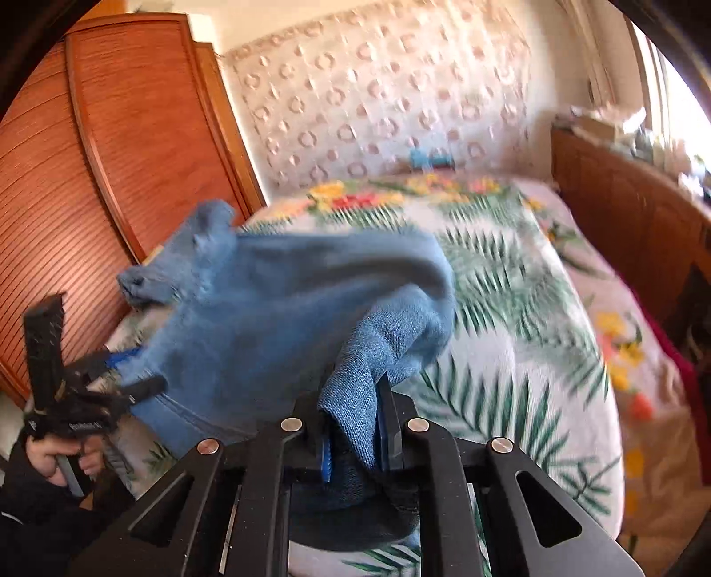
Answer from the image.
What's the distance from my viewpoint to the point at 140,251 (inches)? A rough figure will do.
28 in
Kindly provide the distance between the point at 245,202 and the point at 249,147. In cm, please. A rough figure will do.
100 cm
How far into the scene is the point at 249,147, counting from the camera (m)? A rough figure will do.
1.89 m
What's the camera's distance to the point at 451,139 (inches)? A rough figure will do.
63 in
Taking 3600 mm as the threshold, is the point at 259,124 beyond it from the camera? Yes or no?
no
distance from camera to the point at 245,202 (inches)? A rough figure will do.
51 in
